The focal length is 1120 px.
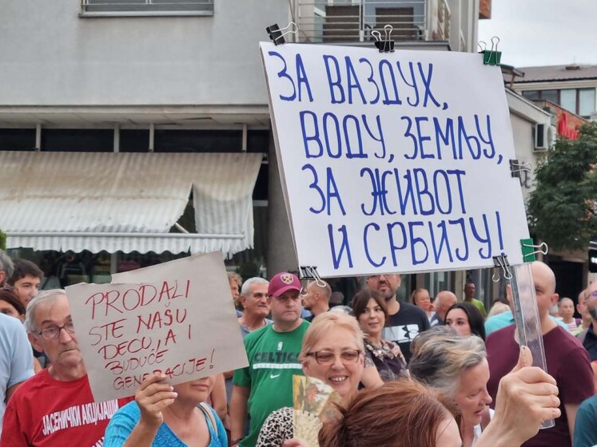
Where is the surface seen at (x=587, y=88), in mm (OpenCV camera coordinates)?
(18668, -8768, 71900)

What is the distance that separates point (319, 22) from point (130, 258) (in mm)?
4978

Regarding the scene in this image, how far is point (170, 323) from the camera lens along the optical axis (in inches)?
157

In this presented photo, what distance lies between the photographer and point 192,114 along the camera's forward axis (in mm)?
18334

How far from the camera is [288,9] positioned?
18.0 meters

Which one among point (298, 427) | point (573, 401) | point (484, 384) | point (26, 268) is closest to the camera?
point (298, 427)

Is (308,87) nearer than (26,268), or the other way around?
(308,87)

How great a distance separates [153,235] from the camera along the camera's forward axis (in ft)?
58.2

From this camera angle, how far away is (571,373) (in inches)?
218

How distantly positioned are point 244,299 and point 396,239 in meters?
4.63

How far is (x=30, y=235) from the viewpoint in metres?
17.9

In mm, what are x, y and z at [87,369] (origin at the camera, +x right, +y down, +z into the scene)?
(-744, 514, 3965)

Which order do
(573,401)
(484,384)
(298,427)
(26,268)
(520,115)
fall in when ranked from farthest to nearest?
(520,115)
(26,268)
(573,401)
(484,384)
(298,427)

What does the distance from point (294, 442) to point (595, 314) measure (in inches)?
253

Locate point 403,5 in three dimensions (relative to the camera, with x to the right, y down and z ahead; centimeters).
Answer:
(177, -370, 1888)

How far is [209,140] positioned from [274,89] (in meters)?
15.0

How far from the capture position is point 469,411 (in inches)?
178

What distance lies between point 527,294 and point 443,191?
1.93 ft

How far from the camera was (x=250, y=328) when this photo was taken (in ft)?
28.0

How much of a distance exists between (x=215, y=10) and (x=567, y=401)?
13655 mm

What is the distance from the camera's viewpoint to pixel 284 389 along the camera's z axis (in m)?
6.22

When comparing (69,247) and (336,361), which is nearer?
(336,361)
